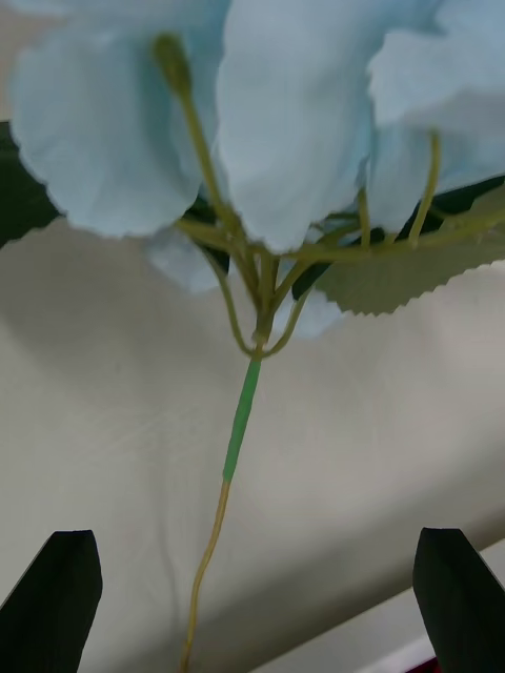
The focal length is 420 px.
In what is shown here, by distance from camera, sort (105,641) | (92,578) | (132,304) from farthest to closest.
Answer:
(105,641)
(132,304)
(92,578)

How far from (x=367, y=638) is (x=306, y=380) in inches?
4.71

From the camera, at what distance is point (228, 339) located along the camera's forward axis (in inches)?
6.64

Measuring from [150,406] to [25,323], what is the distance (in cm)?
6.0

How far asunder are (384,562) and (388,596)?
0.02 meters

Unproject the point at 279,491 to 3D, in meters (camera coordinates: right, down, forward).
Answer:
(0.015, 0.070, 0.188)

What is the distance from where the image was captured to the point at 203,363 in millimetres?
171

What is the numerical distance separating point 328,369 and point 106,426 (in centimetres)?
9.8

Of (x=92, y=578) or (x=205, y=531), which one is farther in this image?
(x=205, y=531)

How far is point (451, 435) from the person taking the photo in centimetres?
18.4

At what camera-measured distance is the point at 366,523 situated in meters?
0.19

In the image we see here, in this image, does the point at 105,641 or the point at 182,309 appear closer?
the point at 182,309

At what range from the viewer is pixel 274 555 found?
0.20m

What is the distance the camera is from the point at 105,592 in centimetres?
20.0

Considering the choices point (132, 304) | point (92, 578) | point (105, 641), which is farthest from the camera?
point (105, 641)

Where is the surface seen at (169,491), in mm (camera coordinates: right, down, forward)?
(-35, 70, 187)

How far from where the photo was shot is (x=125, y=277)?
16.1 centimetres

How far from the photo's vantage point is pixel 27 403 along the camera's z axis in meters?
0.17

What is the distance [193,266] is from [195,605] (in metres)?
0.17

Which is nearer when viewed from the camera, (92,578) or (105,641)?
(92,578)

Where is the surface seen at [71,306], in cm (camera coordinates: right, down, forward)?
(-7.0, -1.2, 16.3)

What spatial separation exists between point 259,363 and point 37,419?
0.10m

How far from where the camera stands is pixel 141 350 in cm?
16.9
